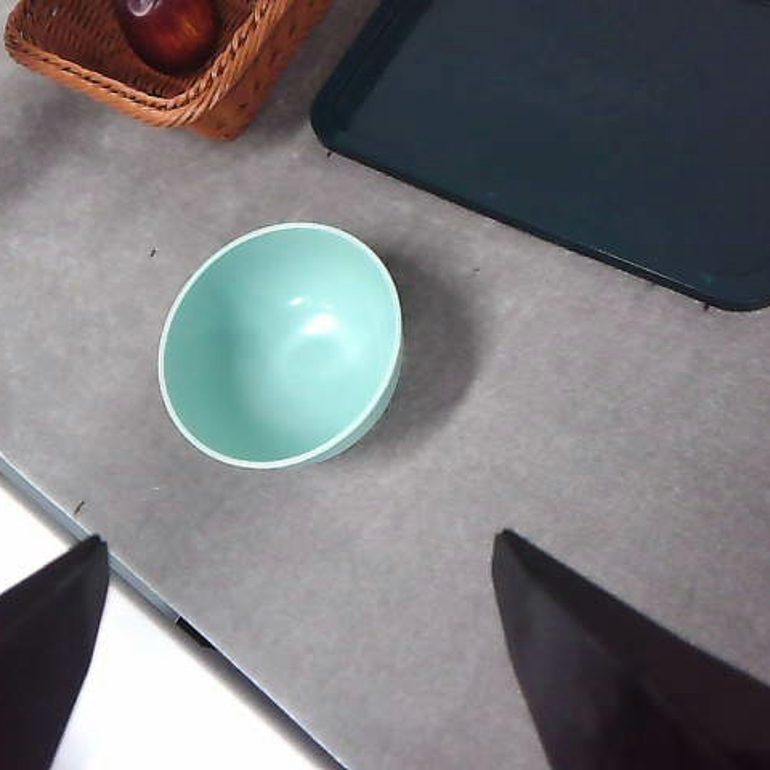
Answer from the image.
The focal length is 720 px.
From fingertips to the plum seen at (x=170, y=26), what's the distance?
Roughly 41.4 centimeters.
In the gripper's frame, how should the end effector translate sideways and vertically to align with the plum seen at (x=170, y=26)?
Left: 7.9 centimeters and up: 11.5 centimeters.
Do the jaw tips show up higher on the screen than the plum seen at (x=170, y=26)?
No.
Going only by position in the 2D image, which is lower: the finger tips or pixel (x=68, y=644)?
Pixel (x=68, y=644).
